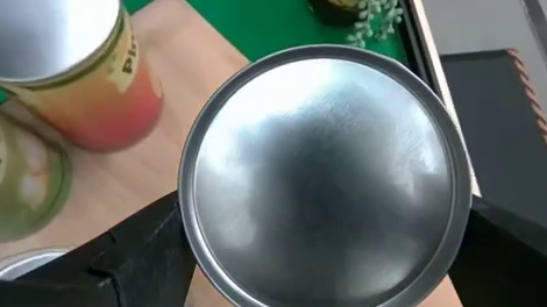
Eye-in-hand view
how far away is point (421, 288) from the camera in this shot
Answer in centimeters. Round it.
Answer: 8 cm
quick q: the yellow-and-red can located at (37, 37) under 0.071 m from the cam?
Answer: no
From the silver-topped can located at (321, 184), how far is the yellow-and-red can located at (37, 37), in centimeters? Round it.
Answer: 13 cm
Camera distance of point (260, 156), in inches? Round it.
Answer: 4 in
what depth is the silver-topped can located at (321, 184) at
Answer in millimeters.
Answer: 89 mm
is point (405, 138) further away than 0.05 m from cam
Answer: yes
